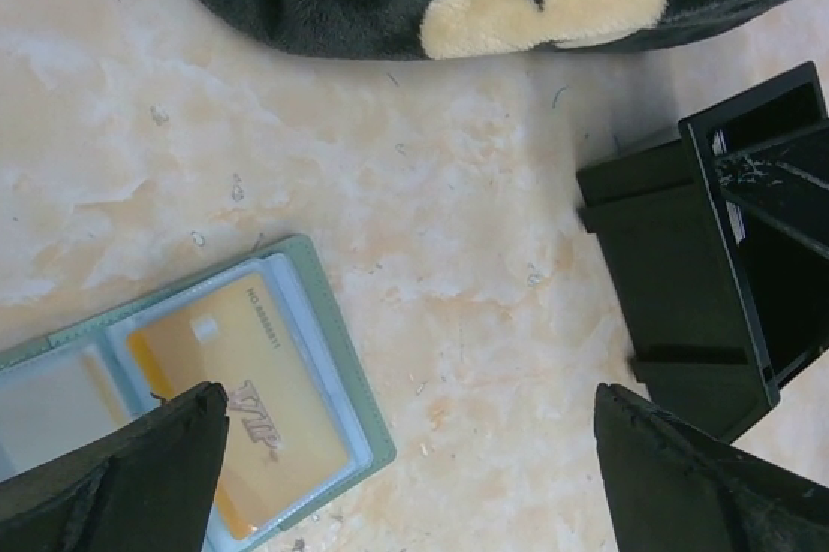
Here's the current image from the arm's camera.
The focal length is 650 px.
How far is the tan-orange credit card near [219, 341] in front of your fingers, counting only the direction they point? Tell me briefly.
Looks like 62 millimetres.
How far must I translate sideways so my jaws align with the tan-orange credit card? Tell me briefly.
68 millimetres left, more or less.
